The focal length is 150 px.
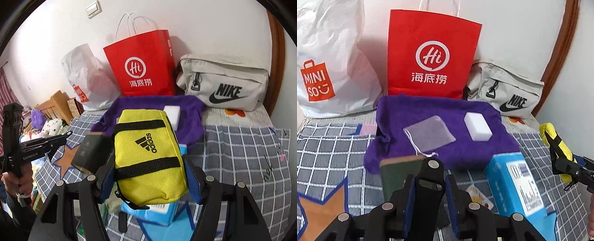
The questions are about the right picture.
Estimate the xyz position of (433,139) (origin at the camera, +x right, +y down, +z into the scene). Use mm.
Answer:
(-28, 44, 331)

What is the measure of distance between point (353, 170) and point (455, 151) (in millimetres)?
222

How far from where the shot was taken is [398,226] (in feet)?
0.180

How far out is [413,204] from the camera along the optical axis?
0.089 metres

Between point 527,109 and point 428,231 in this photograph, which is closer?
point 428,231

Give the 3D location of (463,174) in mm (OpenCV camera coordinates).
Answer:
(40, 112, 290)

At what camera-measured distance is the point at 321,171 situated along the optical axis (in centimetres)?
20.0

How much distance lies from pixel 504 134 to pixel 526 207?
22.1 cm

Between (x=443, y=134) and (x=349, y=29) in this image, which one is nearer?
(x=349, y=29)

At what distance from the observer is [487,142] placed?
1.233 ft

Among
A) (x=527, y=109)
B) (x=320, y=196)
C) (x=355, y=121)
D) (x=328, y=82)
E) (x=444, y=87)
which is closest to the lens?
(x=320, y=196)

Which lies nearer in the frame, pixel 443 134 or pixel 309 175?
pixel 309 175

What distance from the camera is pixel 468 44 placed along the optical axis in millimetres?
344

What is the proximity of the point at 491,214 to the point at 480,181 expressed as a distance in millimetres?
244

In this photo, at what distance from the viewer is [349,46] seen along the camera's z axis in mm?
215

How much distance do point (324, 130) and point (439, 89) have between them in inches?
13.14

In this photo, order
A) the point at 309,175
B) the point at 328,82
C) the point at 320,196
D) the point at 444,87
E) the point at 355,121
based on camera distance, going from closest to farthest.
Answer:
the point at 320,196
the point at 309,175
the point at 328,82
the point at 355,121
the point at 444,87

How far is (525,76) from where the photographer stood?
0.487 m

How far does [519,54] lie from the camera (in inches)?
20.77

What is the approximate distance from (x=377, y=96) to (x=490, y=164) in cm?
33.6

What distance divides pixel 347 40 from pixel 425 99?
259mm

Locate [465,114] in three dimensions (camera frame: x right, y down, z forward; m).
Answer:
(0.060, -0.019, 0.442)

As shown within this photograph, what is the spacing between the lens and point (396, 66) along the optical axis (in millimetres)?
349
